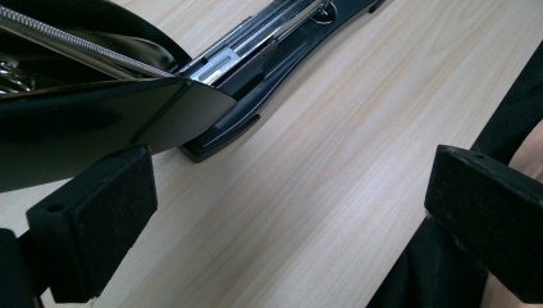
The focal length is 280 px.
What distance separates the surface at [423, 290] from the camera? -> 175 mm.
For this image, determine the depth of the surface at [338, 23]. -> 199 mm.
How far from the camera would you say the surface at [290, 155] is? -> 183 mm.
